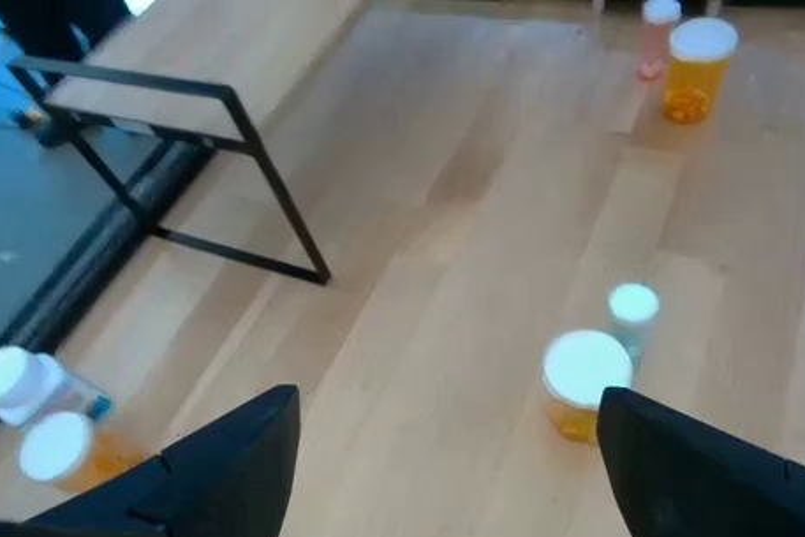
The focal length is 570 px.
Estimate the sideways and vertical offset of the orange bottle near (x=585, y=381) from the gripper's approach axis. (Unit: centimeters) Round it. right 9 centimetres / down 8 centimetres
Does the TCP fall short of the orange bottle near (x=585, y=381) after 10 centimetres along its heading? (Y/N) Y
